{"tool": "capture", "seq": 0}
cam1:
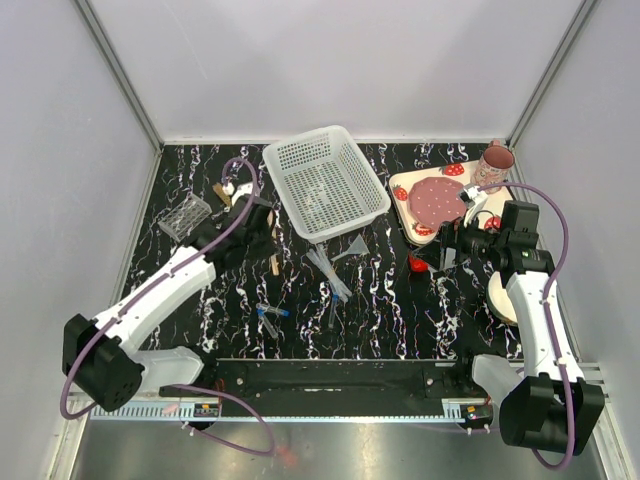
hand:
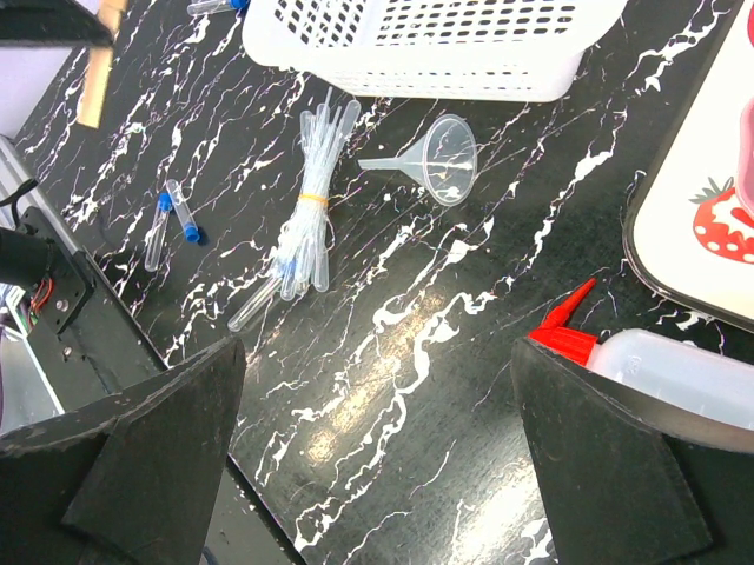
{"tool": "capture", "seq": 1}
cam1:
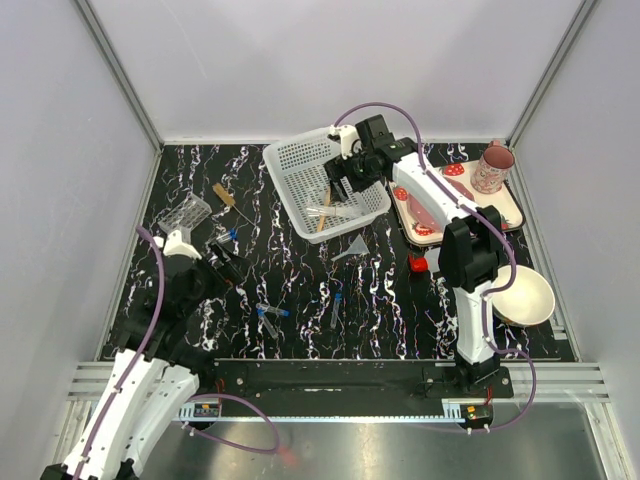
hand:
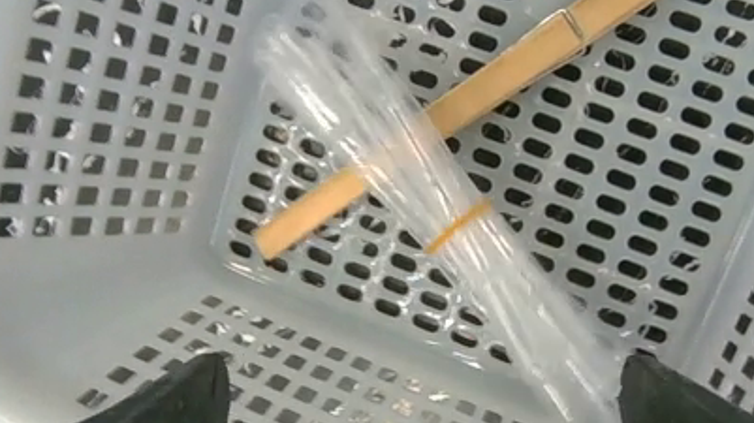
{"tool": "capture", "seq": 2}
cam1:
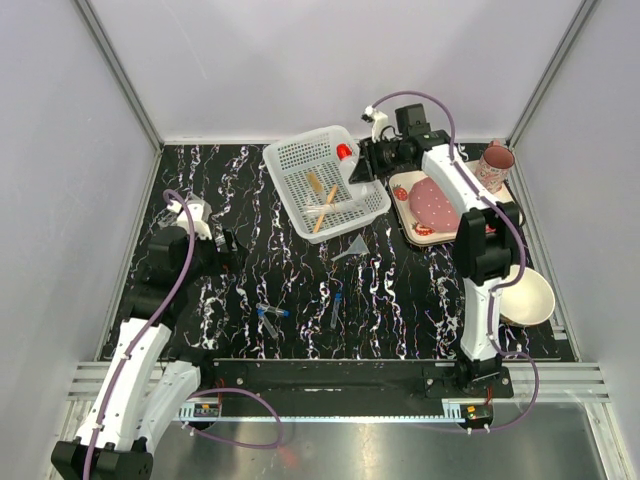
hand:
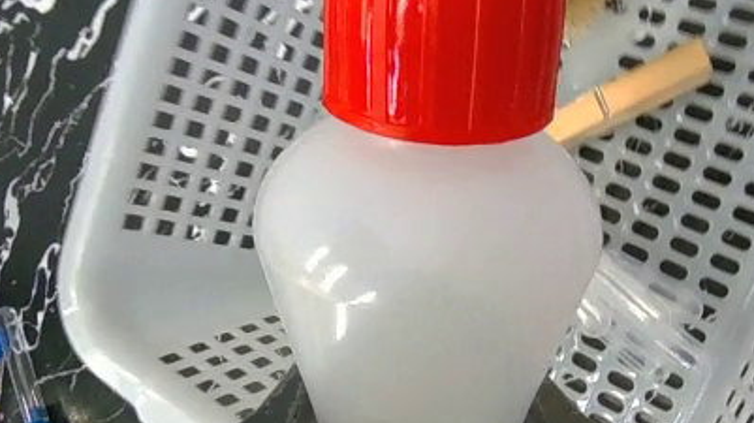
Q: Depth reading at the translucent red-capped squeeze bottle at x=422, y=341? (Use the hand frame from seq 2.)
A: 95 mm.
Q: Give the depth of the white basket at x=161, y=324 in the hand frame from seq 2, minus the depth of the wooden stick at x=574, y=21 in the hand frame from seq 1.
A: 54 mm.
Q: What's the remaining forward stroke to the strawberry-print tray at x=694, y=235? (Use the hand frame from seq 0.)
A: 123 mm.
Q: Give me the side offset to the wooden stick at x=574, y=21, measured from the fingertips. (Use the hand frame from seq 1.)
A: Right: 49 mm.
